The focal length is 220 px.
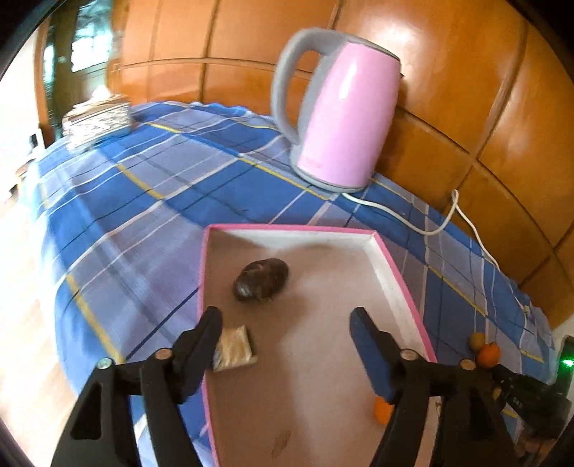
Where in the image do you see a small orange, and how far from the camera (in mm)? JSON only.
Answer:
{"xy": [382, 411], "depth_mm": 122}

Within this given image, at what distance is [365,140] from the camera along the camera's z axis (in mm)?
273

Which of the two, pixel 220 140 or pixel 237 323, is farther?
pixel 220 140

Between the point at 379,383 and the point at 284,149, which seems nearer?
the point at 379,383

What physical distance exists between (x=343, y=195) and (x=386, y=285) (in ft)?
0.552

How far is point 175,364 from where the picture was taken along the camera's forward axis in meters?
0.064

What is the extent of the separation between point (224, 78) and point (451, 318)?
2.517 ft

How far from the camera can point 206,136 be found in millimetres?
389

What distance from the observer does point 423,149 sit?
36.7cm

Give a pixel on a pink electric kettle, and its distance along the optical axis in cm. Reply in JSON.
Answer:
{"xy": [340, 118], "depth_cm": 25.2}

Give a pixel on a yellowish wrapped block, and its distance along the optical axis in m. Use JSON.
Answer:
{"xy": [235, 348], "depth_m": 0.129}

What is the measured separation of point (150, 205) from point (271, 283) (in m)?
0.191

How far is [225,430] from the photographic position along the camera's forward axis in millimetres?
112

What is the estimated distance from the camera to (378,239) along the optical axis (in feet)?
0.781

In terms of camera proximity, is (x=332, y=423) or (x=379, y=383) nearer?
(x=379, y=383)

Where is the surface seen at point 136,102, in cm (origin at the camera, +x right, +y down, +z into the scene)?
(-71.5, -70.7, 69.7)

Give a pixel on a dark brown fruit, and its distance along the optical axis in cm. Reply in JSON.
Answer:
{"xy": [261, 280], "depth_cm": 17.1}

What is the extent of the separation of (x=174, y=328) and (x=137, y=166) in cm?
29.4

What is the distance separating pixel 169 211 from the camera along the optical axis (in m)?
0.239

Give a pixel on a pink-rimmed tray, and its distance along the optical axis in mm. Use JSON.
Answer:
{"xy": [394, 272], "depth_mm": 212}

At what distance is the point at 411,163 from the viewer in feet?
1.307

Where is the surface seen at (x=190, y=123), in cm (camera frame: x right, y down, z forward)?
(-22.8, -30.5, 43.2)
